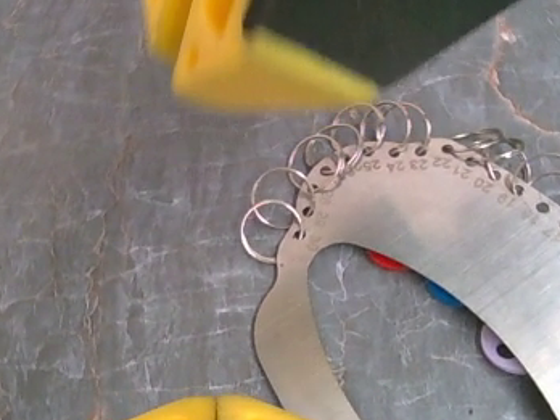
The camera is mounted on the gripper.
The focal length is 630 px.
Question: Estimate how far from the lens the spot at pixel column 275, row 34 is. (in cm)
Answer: That's 10.4 centimetres.

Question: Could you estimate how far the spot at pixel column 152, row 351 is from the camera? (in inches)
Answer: Approximately 8.6 inches.

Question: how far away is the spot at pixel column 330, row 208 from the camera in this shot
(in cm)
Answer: It's 24.5 centimetres away.

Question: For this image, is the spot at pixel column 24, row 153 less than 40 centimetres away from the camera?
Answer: yes

